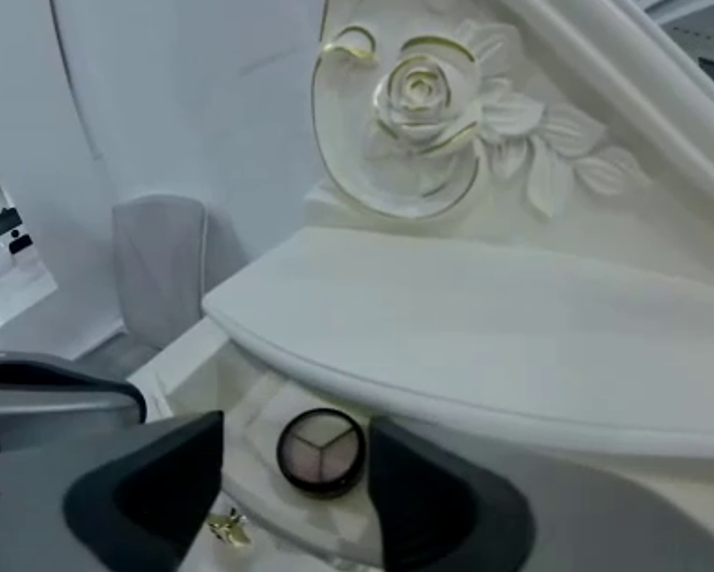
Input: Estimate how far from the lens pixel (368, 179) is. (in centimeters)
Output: 19.8 cm
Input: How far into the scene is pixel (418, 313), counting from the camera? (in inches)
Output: 5.6 in
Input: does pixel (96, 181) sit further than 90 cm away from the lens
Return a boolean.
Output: False
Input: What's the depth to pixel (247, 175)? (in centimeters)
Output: 30.1 cm
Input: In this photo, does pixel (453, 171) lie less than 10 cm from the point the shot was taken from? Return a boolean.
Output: False
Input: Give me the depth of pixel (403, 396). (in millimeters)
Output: 104 mm
